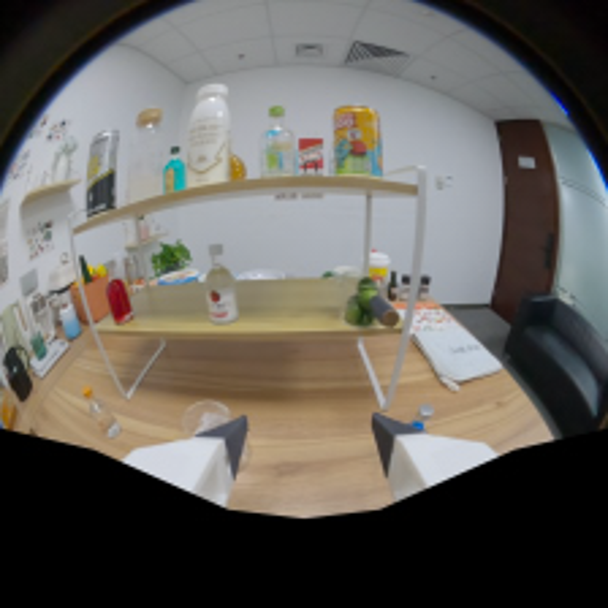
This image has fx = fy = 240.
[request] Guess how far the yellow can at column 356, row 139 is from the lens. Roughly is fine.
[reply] 20 cm
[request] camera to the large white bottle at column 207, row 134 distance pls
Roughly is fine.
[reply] 19 cm
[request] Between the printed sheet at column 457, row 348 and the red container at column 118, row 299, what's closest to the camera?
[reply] The red container
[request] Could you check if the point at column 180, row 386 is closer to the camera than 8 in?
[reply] No
